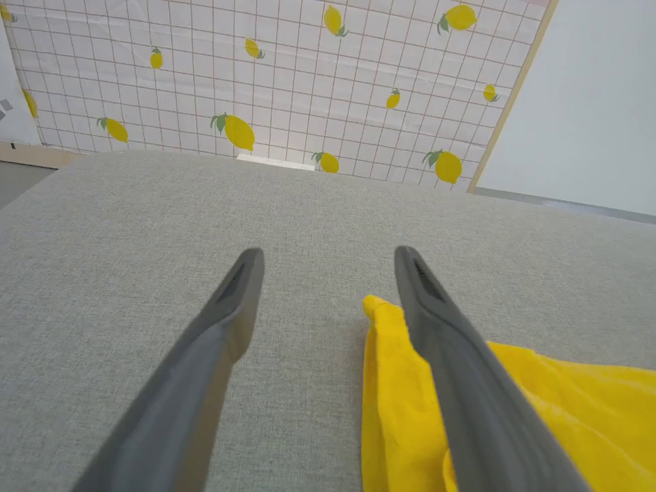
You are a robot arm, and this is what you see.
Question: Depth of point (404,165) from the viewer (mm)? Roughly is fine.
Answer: 948

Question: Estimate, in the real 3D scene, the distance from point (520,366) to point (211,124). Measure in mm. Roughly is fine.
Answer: 890

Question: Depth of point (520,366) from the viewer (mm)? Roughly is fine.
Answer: 219

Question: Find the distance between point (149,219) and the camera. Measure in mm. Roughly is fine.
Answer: 294

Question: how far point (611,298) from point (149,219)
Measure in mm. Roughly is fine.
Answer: 420

